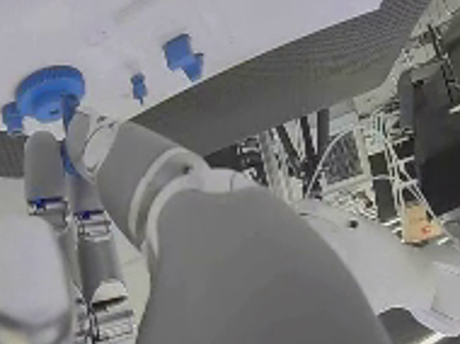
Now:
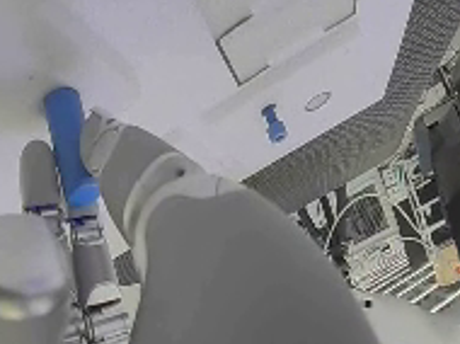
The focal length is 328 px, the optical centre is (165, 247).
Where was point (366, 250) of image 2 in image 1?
[339, 193]
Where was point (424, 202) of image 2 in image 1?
[400, 158]
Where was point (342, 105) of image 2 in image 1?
[338, 7]
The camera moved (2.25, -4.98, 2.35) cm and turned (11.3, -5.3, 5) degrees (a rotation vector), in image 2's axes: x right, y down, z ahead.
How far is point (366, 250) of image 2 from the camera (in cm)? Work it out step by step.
Match in image 1: (339, 193)
Lens distortion: too large to triangulate
Estimated depth: about 228.0 cm
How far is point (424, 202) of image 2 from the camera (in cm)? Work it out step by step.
Match in image 1: (400, 158)
Lens distortion: too large to triangulate
Estimated depth: about 235.1 cm
